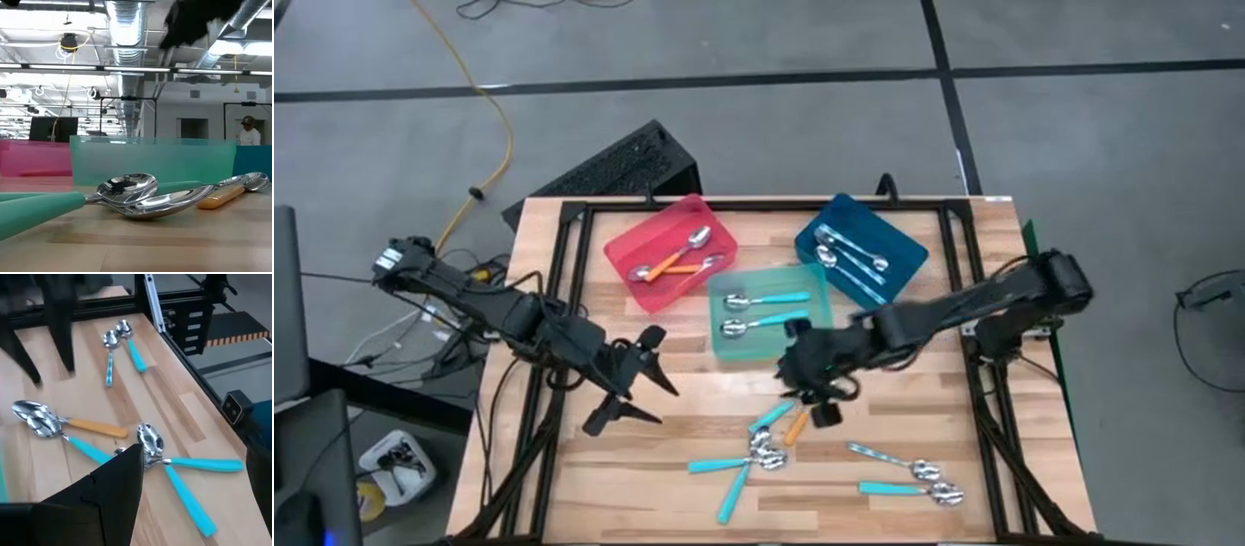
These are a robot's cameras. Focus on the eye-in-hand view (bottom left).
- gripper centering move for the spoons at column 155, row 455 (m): 0.038 left, then 0.132 down
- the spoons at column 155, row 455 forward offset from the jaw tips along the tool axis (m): 0.229
